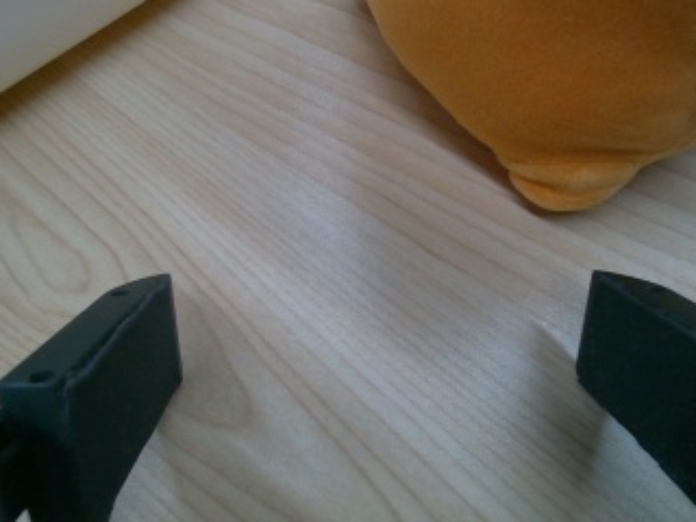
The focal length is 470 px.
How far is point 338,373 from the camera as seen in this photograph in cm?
10.0

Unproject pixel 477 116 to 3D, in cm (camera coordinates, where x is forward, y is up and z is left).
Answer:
(10.4, 3.2, -2.8)

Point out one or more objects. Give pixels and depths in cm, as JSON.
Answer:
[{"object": "ball", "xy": [583, 75], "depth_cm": 8.4}]

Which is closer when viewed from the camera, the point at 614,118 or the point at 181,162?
the point at 614,118

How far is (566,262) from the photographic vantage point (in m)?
0.11

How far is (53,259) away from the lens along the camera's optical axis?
0.366ft

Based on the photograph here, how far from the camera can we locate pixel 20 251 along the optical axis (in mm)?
113

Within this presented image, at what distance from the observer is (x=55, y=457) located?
0.05 metres

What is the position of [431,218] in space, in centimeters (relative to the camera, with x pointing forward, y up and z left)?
(11.9, 1.1, -2.1)

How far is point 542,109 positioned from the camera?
0.09 m

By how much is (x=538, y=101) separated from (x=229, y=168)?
0.251 feet

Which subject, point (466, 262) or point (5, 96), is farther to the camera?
point (5, 96)

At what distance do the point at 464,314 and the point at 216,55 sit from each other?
110mm

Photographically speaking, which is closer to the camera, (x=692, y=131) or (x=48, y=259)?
(x=692, y=131)

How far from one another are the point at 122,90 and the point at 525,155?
115 mm

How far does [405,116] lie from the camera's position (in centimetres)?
13.6

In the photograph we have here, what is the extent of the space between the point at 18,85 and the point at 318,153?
0.313 feet

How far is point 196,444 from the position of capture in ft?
0.30
